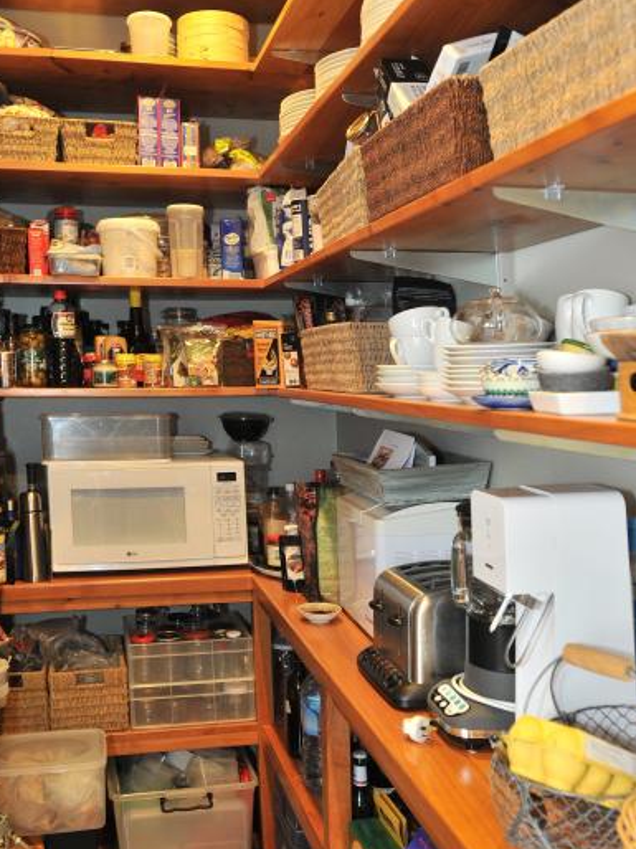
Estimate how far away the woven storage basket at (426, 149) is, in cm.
135.9
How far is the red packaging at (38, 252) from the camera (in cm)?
265.6
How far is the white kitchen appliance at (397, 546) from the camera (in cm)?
189.6
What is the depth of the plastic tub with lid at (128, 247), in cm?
268.0
